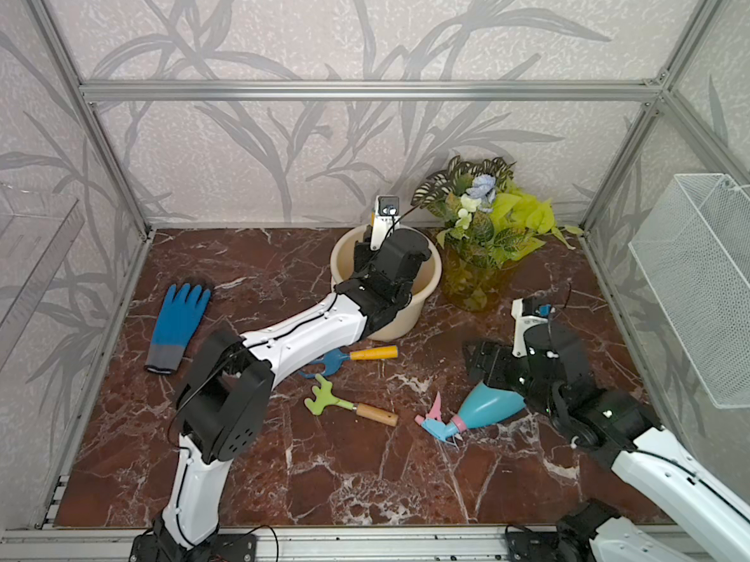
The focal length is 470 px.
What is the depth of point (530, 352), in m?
0.596
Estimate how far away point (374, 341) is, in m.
1.011
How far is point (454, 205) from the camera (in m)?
0.935
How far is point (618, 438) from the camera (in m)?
0.519
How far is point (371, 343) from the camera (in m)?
1.010
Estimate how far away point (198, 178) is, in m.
1.160
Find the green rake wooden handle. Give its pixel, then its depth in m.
(324, 396), 0.929 m
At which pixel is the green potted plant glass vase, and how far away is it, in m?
(489, 224), 0.938 m
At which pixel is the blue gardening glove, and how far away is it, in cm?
(179, 315), 104.5 cm
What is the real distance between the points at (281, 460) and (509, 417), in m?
0.429
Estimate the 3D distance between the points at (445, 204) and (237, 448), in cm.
61.5
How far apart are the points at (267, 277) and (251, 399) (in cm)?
65.4
